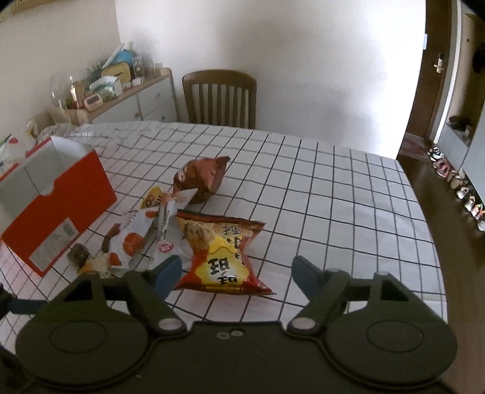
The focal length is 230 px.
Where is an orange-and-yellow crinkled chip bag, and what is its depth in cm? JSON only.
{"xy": [221, 267], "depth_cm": 20.6}
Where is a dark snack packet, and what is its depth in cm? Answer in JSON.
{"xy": [202, 174], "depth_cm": 30.1}
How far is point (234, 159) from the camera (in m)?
0.421
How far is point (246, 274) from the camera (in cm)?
21.1
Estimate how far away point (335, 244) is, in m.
0.277
